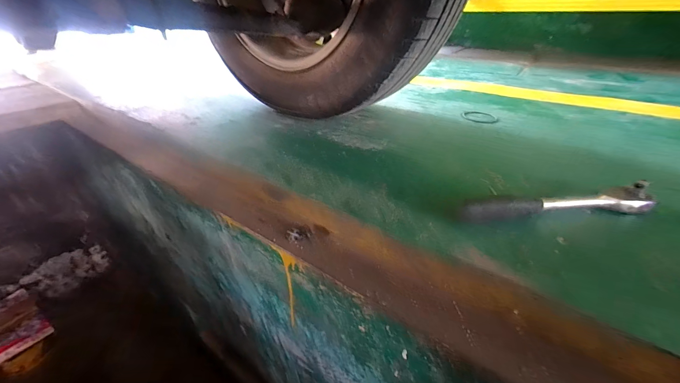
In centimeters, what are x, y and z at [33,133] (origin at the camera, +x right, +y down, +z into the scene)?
(-156.7, -29.6, 147.2)

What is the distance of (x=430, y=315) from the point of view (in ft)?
1.044

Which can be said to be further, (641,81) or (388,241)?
(641,81)

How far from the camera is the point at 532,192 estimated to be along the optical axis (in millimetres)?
378

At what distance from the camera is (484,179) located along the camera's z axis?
1.423 feet

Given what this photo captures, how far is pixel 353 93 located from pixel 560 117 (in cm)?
48.8

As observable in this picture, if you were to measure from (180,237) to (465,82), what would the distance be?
0.965m

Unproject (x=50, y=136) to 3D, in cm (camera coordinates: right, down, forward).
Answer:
(-153.7, -29.4, 152.9)

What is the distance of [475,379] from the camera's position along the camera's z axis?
0.285m

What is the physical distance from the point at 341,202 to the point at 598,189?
331mm

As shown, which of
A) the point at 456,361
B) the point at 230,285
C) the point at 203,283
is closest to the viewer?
the point at 456,361

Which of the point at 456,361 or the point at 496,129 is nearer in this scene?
the point at 456,361

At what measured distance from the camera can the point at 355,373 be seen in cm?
44.3

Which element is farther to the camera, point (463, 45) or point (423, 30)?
point (463, 45)

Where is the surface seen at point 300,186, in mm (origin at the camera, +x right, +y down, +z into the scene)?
(-61, -8, 443)

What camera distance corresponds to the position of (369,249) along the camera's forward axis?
1.253ft

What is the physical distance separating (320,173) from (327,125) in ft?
0.655

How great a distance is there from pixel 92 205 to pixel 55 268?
0.401 meters

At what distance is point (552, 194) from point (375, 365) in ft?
1.056

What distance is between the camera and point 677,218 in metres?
0.365

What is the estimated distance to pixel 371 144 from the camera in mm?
538

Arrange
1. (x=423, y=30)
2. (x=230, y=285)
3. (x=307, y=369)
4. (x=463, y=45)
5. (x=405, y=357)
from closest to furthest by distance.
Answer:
(x=405, y=357), (x=423, y=30), (x=307, y=369), (x=230, y=285), (x=463, y=45)

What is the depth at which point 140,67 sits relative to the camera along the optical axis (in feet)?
6.152
